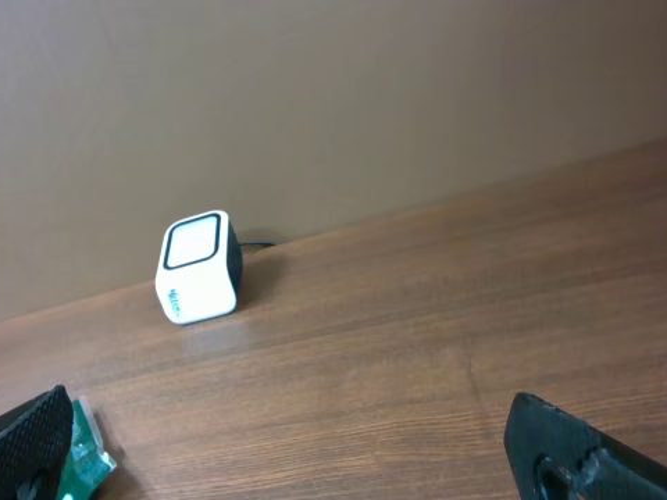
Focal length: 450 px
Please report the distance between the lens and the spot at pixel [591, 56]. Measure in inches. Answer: 22
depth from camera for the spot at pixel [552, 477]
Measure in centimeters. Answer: 8
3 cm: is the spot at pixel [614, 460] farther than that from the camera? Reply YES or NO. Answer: YES.
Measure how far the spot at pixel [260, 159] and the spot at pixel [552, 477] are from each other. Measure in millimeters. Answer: 545
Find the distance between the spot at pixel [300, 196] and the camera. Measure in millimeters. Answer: 614
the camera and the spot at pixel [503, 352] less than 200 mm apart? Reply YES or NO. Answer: NO.
